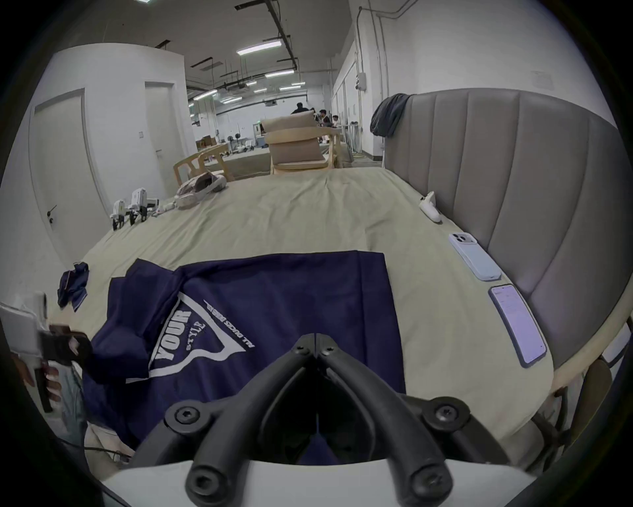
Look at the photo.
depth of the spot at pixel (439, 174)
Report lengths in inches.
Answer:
17.9 inches
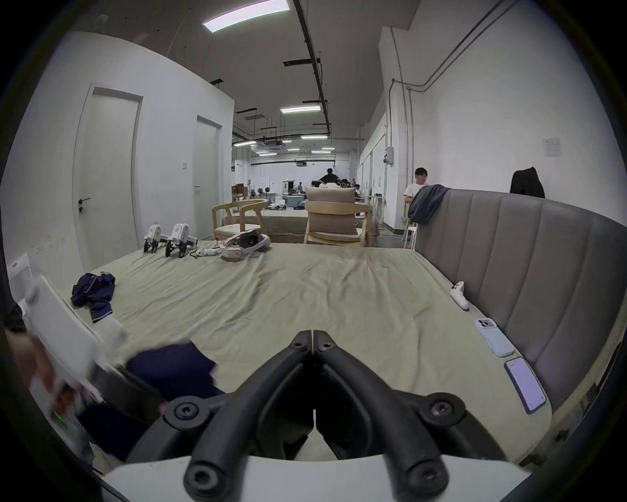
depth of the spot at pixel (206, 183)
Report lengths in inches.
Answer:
114.9 inches
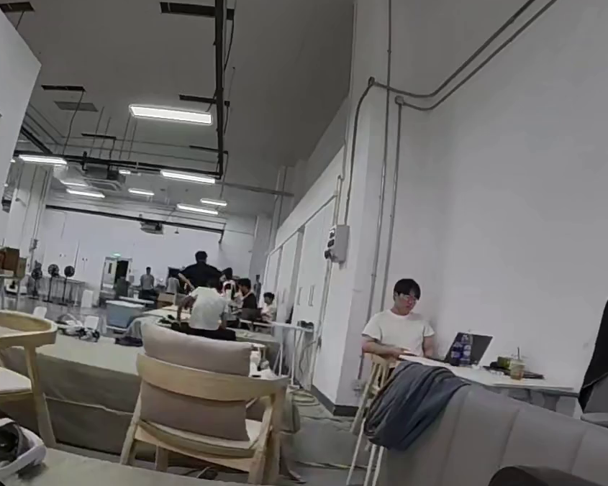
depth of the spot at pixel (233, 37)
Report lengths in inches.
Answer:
248.2 inches
